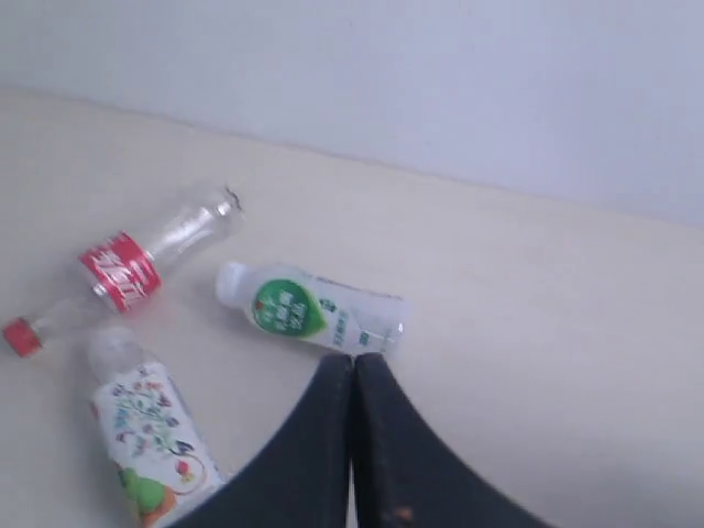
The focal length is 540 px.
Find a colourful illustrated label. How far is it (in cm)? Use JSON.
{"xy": [167, 470], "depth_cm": 37.4}
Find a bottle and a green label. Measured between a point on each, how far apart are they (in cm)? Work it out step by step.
Bottle: pixel (123, 268), depth ≈ 50.6 cm
Green label: pixel (284, 308), depth ≈ 47.2 cm
Offset across the image ≈ 15.6 cm
Depth offset = 50.6 - 47.2 = 3.4 cm
Total distance = sqrt(offset across the image^2 + depth offset^2) = sqrt(15.6^2 + 3.4^2) = 16.0 cm
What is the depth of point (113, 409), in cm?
40.6
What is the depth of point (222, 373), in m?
0.495
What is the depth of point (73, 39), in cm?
65.1
